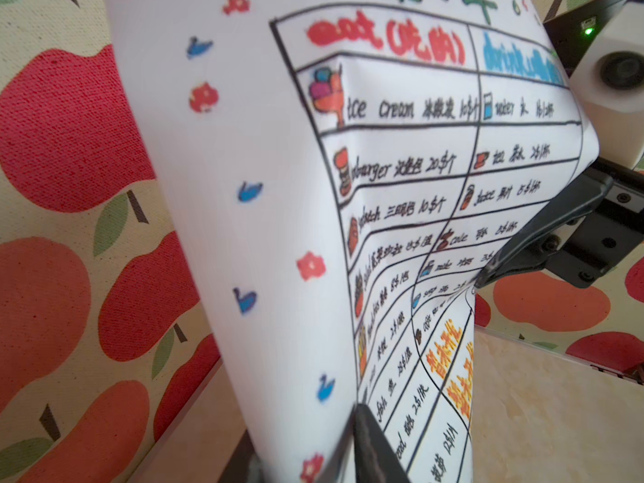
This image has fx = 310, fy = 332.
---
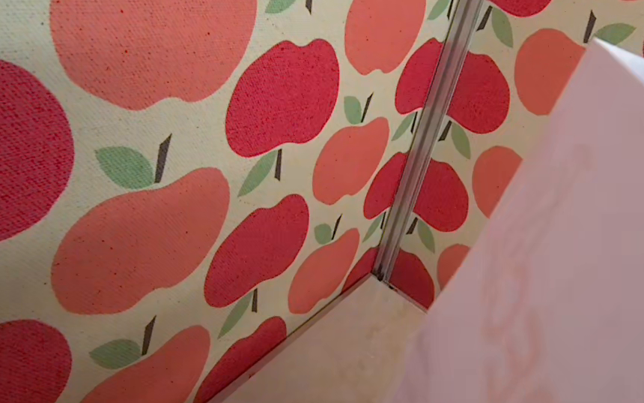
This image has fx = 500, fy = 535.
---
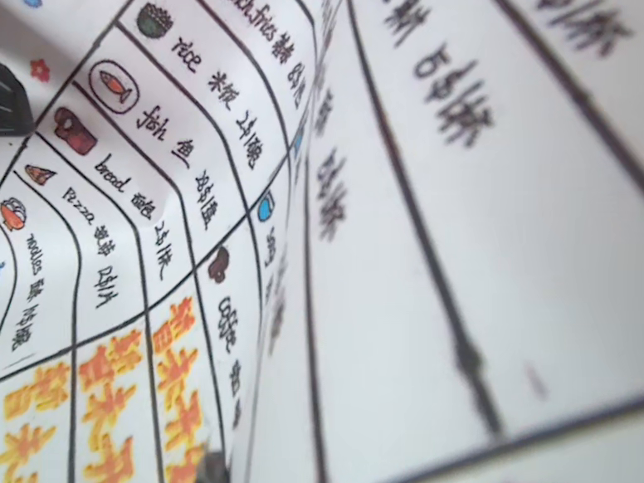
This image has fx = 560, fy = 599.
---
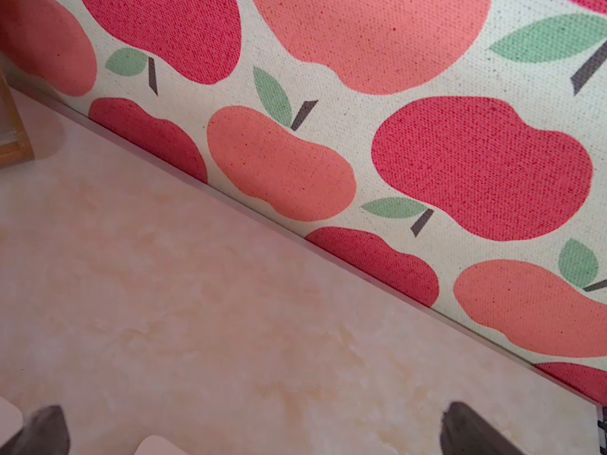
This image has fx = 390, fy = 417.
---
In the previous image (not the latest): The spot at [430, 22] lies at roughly 73 mm from the camera.
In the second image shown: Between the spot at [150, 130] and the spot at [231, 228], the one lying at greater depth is the spot at [231, 228].
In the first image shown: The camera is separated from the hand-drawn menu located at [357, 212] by 80 mm.
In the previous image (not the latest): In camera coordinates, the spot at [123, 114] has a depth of 145 mm.
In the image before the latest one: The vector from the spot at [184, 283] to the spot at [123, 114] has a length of 47 mm.
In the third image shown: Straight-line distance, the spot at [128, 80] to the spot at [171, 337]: 65 mm.
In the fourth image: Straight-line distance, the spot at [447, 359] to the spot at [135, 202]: 419 mm.
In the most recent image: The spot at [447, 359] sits 506 mm from the camera.
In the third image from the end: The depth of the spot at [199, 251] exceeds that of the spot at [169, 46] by 150 mm.
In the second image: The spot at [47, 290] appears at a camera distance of 471 mm.
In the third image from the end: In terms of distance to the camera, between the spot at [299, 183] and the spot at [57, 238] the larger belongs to the spot at [299, 183].
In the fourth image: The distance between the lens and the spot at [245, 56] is 377 mm.
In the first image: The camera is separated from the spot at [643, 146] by 158 mm.
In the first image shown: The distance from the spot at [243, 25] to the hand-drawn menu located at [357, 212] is 46 mm.
